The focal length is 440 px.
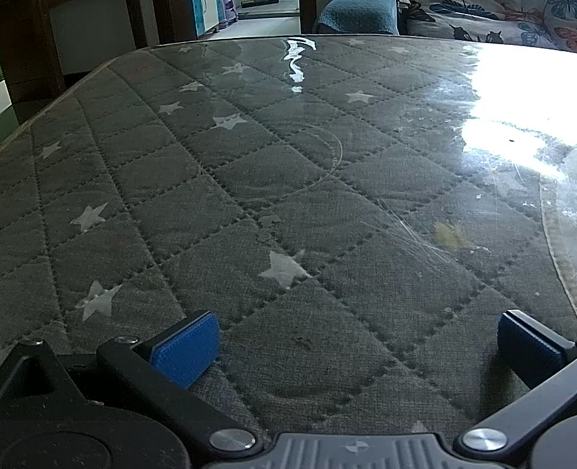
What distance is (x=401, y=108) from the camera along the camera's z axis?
0.947 ft

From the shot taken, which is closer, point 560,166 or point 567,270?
point 567,270

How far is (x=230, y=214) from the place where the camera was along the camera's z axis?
0.214 m

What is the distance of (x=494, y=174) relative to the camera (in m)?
0.221

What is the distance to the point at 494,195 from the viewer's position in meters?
0.206

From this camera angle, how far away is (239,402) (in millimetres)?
135

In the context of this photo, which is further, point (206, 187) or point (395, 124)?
point (395, 124)

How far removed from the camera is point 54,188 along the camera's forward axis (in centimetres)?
25.3

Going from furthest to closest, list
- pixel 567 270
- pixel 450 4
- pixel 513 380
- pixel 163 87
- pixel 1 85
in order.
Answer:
1. pixel 1 85
2. pixel 450 4
3. pixel 163 87
4. pixel 567 270
5. pixel 513 380

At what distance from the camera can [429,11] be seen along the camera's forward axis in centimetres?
135.2

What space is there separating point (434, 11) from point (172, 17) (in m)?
1.383

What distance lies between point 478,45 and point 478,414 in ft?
1.370

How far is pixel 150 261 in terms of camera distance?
194mm

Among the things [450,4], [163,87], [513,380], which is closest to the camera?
[513,380]

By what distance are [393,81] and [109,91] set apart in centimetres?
26.6

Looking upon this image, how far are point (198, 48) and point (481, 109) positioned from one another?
32.4 cm

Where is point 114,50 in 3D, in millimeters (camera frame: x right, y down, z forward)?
(-1036, -1020, 2161)

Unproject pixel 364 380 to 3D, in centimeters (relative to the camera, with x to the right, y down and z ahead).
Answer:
(2.5, 5.0, 13.9)

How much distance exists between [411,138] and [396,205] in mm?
70

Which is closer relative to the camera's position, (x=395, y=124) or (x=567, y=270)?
(x=567, y=270)

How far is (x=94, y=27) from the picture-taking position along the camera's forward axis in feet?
6.842

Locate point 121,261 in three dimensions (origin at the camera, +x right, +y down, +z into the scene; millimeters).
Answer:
(-81, 13, 196)

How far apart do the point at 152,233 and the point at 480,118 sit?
0.227 meters
